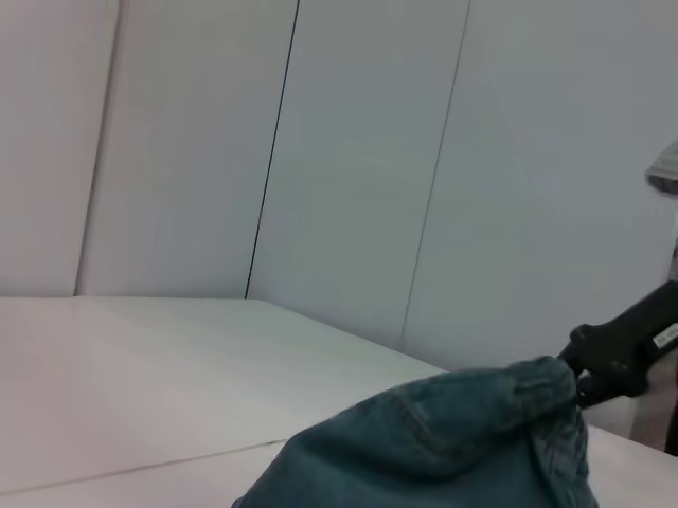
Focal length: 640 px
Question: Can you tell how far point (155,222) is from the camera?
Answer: 46.0 inches

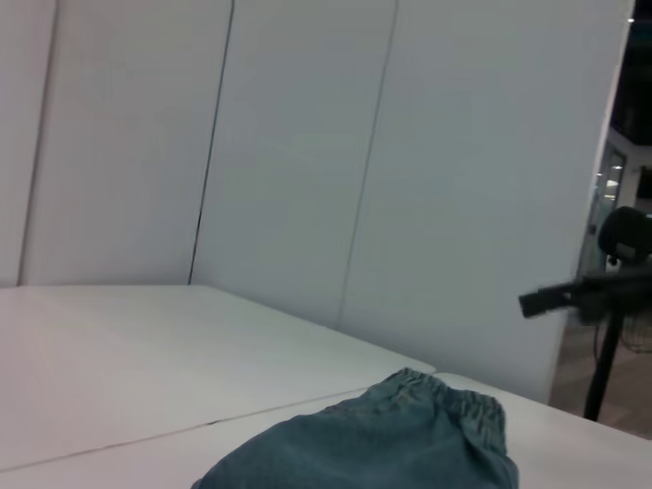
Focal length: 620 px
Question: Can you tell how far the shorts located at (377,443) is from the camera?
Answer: 19.6 inches

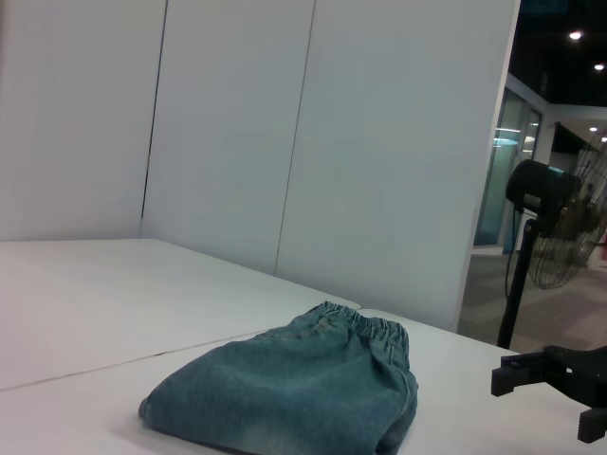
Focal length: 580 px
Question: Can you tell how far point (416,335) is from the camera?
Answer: 35.6 inches

